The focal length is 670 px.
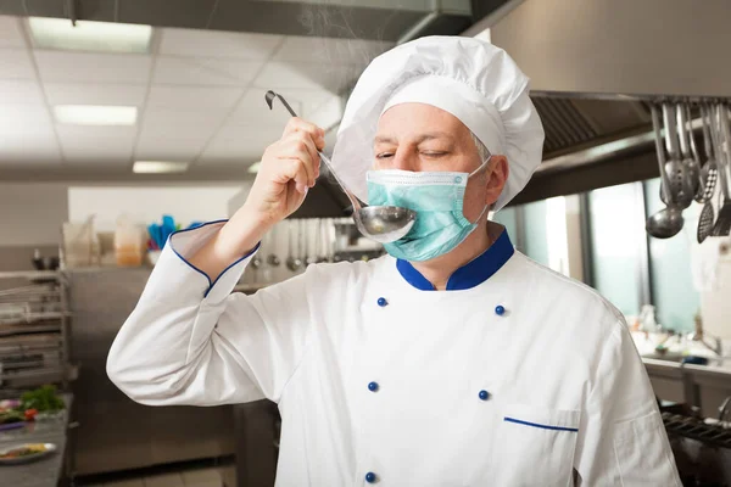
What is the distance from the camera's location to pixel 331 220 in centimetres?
452

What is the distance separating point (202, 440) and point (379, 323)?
14.2 feet

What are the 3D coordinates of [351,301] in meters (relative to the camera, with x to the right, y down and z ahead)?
(-0.03, 0.11, 1.22)

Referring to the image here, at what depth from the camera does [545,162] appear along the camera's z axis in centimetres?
314

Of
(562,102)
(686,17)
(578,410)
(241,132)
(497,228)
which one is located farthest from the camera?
(241,132)

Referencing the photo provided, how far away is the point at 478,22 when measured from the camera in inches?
81.7

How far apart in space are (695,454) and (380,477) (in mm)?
1107

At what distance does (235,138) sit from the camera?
15.8ft

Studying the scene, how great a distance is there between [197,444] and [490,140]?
454 cm

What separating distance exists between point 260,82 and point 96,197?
196 inches

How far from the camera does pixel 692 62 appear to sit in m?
2.03

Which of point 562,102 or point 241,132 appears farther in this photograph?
point 241,132

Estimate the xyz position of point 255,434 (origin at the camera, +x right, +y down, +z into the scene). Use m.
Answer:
(-0.60, 1.04, 3.62)

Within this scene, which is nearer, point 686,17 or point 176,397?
point 176,397

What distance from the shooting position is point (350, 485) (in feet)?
3.73

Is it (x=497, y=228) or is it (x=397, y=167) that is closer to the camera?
(x=397, y=167)

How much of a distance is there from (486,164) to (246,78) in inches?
111

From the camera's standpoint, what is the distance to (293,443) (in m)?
1.19

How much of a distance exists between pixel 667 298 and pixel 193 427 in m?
3.68

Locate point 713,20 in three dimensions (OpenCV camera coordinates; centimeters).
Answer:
(108, -70, 207)

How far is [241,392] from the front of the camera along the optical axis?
1168 millimetres

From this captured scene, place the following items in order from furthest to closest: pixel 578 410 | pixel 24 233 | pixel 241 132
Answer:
1. pixel 24 233
2. pixel 241 132
3. pixel 578 410

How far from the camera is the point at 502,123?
1206mm
